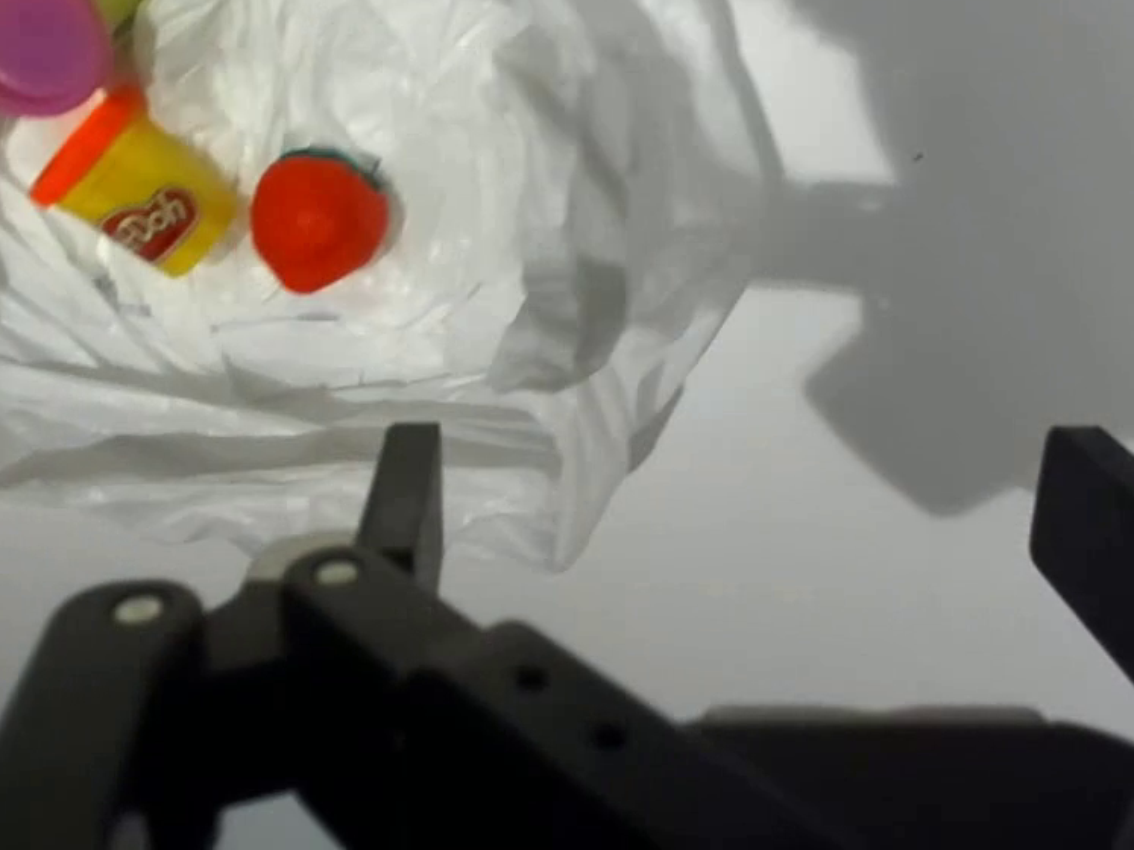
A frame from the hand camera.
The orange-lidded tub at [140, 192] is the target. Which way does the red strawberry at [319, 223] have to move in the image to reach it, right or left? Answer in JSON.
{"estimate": "left"}

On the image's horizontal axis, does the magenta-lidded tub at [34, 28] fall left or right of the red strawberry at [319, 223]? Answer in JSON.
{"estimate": "left"}

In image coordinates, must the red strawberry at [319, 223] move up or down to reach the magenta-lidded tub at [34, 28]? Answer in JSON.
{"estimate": "up"}

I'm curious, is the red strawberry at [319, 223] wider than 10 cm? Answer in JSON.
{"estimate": false}

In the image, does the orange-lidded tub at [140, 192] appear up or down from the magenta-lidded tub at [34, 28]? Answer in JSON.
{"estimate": "down"}

